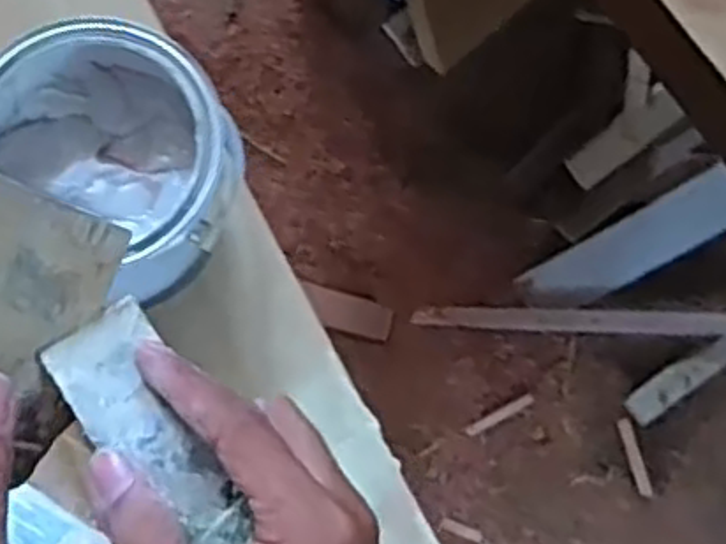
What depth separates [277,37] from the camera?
153.3 cm

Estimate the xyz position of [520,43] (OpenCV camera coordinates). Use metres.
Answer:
(0.245, -0.365, 1.602)

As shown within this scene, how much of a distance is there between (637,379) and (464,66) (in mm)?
536

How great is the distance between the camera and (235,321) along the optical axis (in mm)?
679

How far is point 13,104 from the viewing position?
1.914 ft

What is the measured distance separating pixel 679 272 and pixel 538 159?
269mm

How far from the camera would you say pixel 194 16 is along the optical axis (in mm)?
1593

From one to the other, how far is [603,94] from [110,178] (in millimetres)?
1128

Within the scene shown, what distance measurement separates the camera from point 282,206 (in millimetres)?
1511

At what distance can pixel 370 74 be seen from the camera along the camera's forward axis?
157.1 centimetres

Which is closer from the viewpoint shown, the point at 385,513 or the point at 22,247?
the point at 22,247

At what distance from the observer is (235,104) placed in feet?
5.01

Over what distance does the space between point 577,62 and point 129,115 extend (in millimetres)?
1123

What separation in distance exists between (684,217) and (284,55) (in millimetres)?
639

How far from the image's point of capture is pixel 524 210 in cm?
164.4

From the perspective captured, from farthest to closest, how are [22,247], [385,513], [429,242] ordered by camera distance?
[429,242] > [385,513] > [22,247]

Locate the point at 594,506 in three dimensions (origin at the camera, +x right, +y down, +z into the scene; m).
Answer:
(0.323, 0.329, 1.534)

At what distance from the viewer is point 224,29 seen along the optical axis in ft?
5.23

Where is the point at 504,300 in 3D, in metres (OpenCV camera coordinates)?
(0.219, 0.040, 1.653)

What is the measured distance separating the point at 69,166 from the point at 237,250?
0.14m

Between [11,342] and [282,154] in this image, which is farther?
[282,154]

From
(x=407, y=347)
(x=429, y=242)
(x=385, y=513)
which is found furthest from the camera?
(x=429, y=242)

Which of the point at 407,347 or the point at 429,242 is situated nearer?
the point at 407,347
